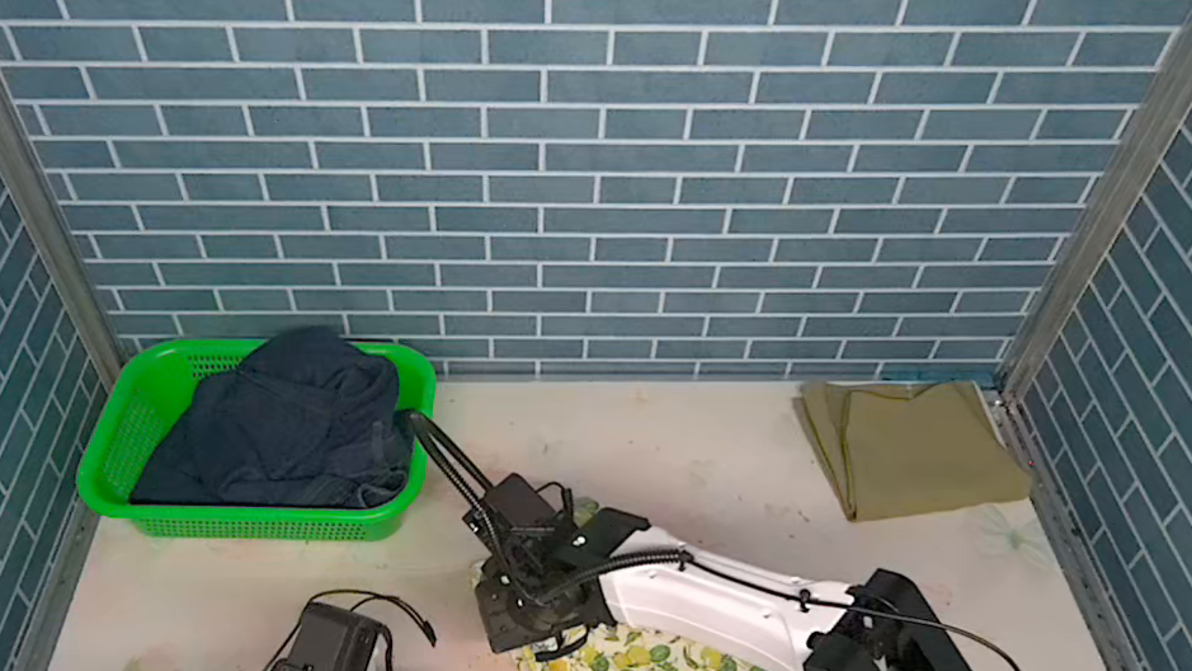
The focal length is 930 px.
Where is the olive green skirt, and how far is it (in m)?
(927, 446), 1.154 m
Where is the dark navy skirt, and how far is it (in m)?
(311, 418), 1.109 m
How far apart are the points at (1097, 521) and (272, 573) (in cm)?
96.6
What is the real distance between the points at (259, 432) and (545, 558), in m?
0.537
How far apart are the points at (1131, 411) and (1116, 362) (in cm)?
6.3
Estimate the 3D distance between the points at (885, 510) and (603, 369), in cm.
40.9
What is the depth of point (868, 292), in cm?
117.8
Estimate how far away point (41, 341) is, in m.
1.101
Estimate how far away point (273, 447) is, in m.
1.113
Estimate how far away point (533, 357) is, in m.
1.257
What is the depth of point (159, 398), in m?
1.148
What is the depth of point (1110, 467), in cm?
108.9
